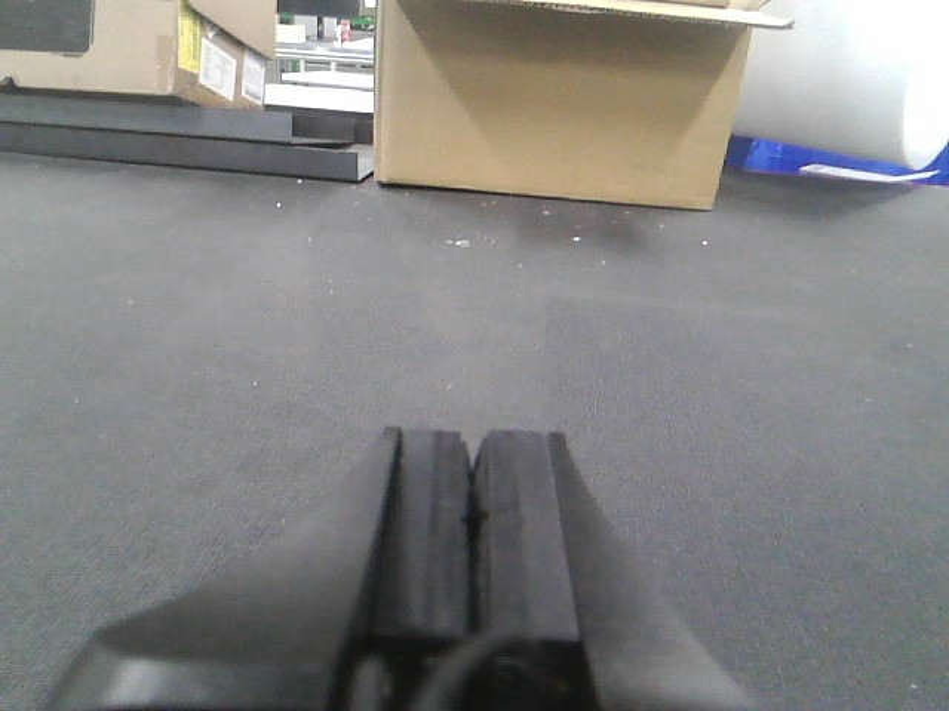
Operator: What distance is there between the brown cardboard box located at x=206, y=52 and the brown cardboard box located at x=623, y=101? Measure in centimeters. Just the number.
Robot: 53.6
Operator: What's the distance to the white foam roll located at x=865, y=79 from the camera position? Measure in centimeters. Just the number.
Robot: 96.3
